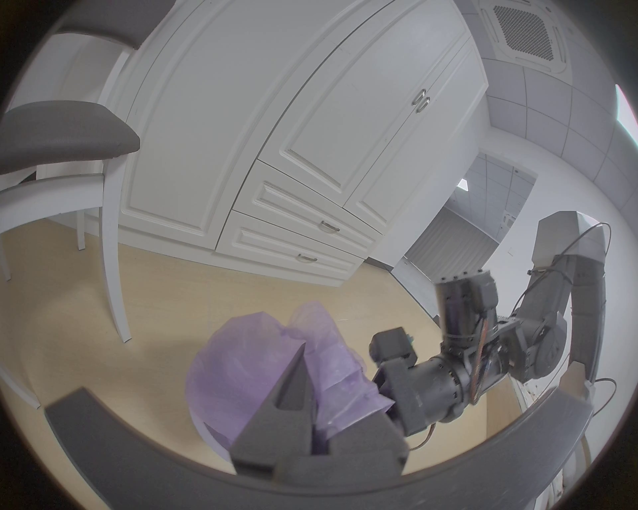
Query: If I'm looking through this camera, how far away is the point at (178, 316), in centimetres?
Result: 39.1
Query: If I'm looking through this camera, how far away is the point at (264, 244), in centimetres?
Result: 66.7
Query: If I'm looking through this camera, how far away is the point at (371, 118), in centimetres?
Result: 50.4
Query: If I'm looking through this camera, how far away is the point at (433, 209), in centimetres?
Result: 210.2
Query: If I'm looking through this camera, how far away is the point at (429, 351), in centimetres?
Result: 113.4
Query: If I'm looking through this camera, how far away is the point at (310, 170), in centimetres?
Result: 55.9
